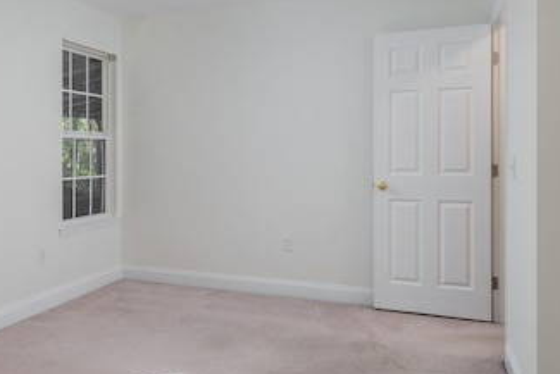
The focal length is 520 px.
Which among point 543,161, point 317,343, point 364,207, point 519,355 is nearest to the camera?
point 543,161

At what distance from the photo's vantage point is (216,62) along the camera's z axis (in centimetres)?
455

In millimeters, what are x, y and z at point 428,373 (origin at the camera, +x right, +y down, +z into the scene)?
(768, 994, 3046)

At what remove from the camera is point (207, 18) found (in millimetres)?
4534

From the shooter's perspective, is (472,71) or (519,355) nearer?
(519,355)

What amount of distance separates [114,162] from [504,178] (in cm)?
319

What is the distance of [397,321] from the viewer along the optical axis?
3.93 m

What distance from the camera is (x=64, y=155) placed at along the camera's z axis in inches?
161

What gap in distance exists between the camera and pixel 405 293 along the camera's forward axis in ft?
13.6

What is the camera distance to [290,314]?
157 inches

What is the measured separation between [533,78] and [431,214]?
186 cm

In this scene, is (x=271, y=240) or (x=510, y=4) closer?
(x=510, y=4)

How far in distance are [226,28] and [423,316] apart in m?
2.78

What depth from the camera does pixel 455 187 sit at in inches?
158

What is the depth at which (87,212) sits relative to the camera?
448 centimetres

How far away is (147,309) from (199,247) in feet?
2.87

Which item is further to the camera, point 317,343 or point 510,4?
point 317,343

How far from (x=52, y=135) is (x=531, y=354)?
3.35 meters

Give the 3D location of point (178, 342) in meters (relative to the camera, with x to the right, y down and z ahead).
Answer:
(-0.66, 0.98, 3.31)

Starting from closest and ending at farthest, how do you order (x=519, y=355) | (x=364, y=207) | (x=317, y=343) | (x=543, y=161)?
(x=543, y=161) < (x=519, y=355) < (x=317, y=343) < (x=364, y=207)

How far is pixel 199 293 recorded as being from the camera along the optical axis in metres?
4.45

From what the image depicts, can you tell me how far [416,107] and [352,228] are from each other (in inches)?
41.4

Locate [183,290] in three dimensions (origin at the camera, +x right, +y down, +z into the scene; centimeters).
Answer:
(-86, 90, 454)
